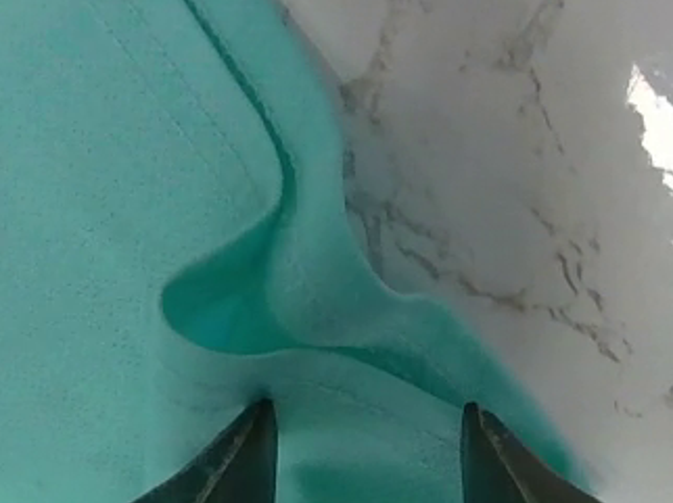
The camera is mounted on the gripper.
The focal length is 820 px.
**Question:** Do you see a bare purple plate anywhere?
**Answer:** Nope

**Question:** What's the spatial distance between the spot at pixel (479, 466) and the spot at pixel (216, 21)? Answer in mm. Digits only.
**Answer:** 85

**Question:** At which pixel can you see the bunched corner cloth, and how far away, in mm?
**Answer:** (341, 316), 147 millimeters

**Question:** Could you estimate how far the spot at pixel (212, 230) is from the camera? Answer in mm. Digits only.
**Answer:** 152

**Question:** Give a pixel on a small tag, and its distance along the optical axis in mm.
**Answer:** Can't see any small tag

